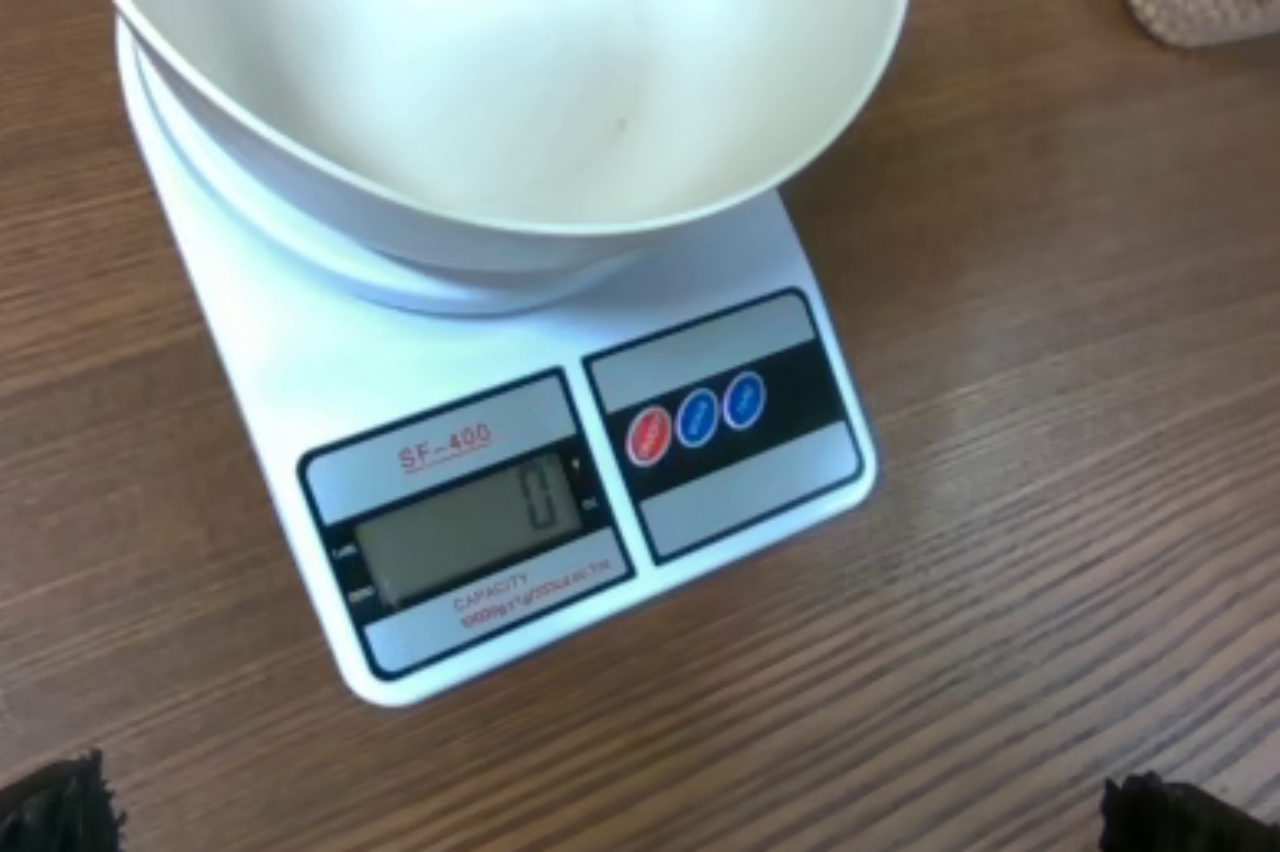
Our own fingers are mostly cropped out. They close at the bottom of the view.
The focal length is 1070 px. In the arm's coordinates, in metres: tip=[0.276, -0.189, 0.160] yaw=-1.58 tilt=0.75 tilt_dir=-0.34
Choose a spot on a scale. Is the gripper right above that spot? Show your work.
Scale: at (537, 458)
Spot straight below the gripper: (421, 753)
Error right in the picture ≈ 0.021 m
Error up in the picture ≈ 0.070 m
Picture right, in the arm's axes = (cos(yaw), sin(yaw)) = (cos(-1.58), sin(-1.58)) = (-0.009, -1.000)
Picture up, in the arm's axes = (-sin(yaw), cos(yaw)) = (1.000, -0.009)
Move = error right × picture right + error up × picture up = 0.021 × (-0.009, -1.000) + 0.070 × (1.000, -0.009) = (0.070, -0.022) m
Goal = tip + move = (0.276, -0.189) + (0.070, -0.022) = (0.346, -0.211) m
Length of the move = √(0.070² + (-0.022)²) = 0.073 m
Lined up (within 0.02 m)? 0.073 ≥ 0.02, so no
